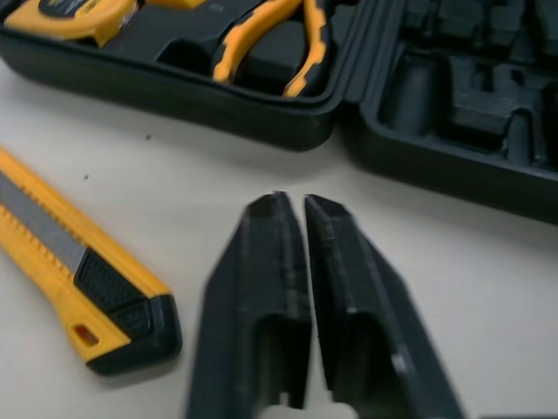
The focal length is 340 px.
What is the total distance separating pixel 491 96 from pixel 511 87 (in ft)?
0.04

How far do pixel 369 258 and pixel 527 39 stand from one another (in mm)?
170

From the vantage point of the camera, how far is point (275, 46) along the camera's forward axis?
14.8 cm

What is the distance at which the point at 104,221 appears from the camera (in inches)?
4.98

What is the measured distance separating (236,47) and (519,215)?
0.13 m

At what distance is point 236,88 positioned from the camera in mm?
130

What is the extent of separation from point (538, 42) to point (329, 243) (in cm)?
16.8

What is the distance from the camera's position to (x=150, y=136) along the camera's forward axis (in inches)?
5.63

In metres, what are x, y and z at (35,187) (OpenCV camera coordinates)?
(-0.095, -0.008, 0.131)

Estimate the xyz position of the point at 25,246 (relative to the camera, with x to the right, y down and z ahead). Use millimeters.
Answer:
(-88, 13, 117)

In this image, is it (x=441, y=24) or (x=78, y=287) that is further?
(x=441, y=24)

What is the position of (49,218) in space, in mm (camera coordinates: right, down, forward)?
(-83, 4, 122)

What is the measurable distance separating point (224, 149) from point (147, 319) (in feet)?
0.23

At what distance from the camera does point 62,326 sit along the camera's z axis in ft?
0.36

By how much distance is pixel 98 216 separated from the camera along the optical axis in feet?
0.42

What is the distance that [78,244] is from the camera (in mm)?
115

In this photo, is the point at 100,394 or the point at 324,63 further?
the point at 324,63

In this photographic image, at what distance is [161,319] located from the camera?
10.1 cm

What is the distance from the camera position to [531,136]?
0.14 metres

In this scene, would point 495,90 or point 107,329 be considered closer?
point 107,329

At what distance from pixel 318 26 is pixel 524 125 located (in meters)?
0.10
